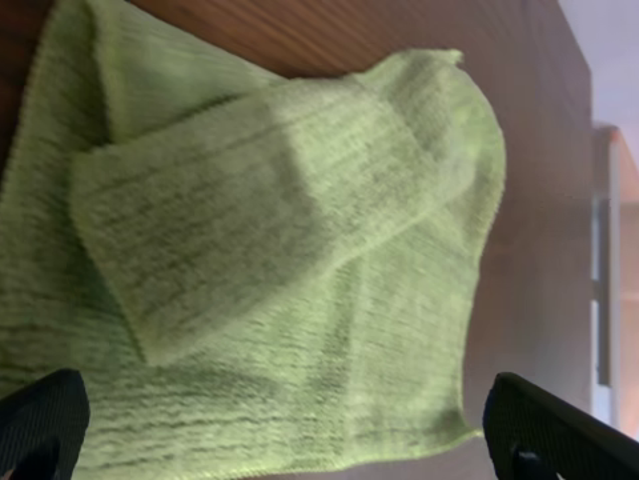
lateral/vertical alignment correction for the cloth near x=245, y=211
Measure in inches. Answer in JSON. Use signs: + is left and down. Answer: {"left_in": 0.4, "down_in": -0.8}
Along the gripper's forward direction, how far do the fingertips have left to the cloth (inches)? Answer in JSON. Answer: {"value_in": 2.2}
